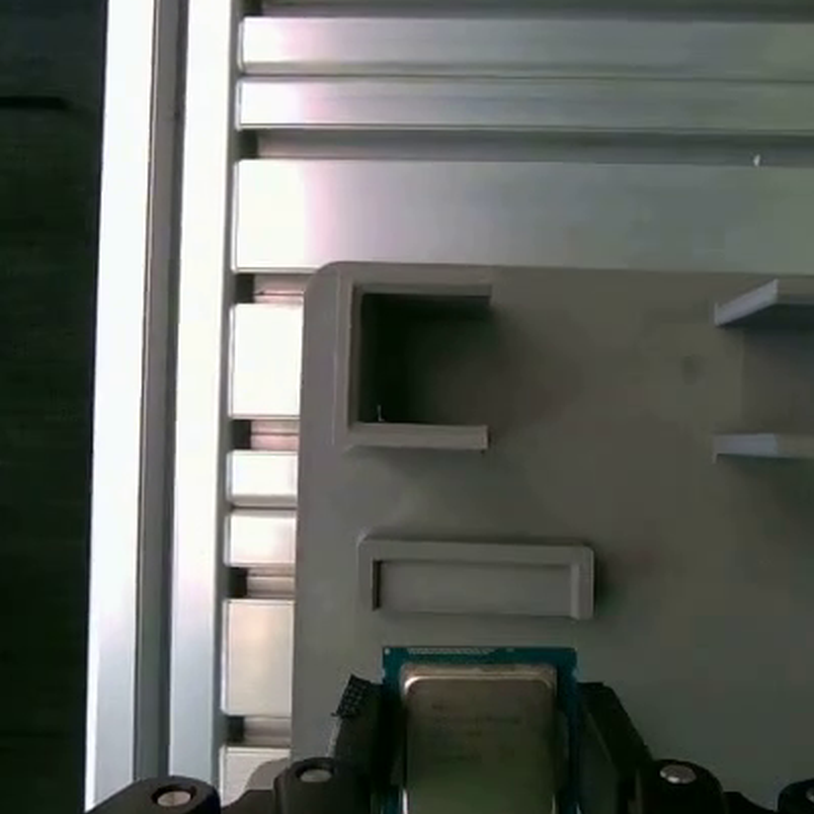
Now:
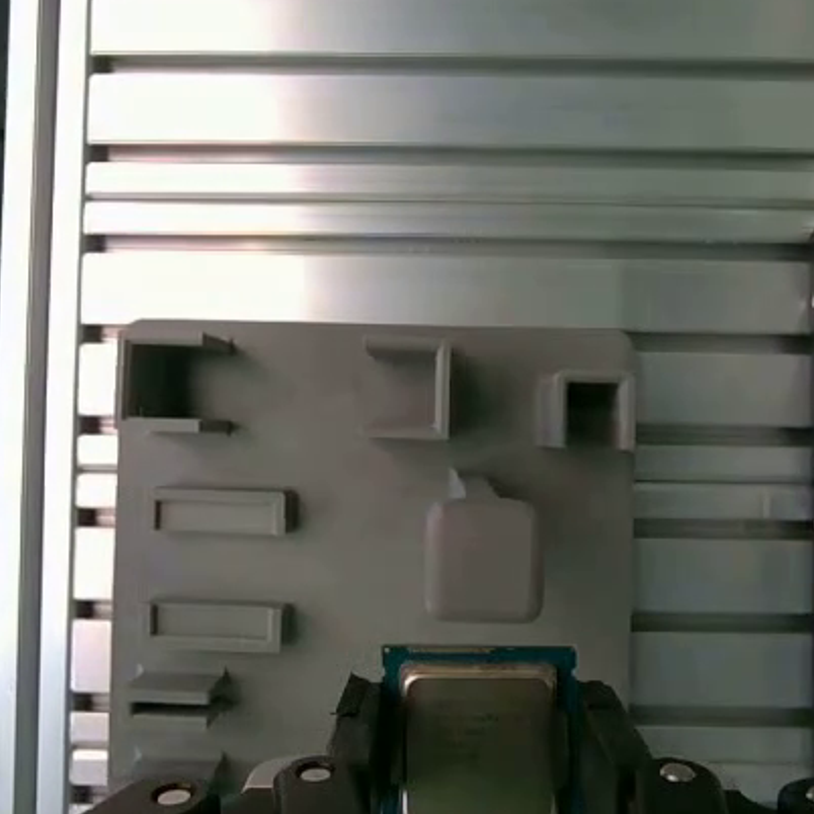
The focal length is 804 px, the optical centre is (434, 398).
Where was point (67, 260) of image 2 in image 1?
[209, 170]
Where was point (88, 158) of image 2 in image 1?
[241, 12]
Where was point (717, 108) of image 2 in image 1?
out of view
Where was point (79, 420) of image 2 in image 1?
[230, 426]
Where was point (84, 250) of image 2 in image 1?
[235, 154]
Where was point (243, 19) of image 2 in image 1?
out of view
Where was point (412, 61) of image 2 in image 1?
out of view
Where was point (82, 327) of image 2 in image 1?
[233, 276]
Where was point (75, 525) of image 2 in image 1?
[225, 595]
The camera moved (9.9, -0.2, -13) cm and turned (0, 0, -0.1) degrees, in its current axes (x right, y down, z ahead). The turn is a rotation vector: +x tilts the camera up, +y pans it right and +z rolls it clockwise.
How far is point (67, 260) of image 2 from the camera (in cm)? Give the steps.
Same point in image 1: (209, 170)
Lens distortion: small
Corrected for the turn = (209, 170) rotated by (0, 0, 0.1) degrees = (209, 170)
Parallax in x = 209 - 67 = 142 px
Pixels from centre = 209 - 434 = -225 px
Depth = (focal length · move right - pixels from centre · move ahead) / parallax = (804 · 9.9 - (-225) · (-13)) / 142 = (7959.6 - 2925) / 142 = 5034.6 / 142 = 35.5 cm
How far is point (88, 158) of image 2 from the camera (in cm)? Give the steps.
Same point in image 1: (241, 12)
Lens distortion: small
Corrected for the turn = (241, 12) rotated by (0, 0, 0.1) degrees = (242, 12)
Parallax in x = 242 - 88 = 154 px
Pixels from centre = 242 - 434 = -192 px
Depth = (focal length · move right - pixels from centre · move ahead) / parallax = (804 · 9.9 - (-192) · (-13)) / 154 = (7959.6 - 2496) / 154 = 5463.6 / 154 = 35.5 cm
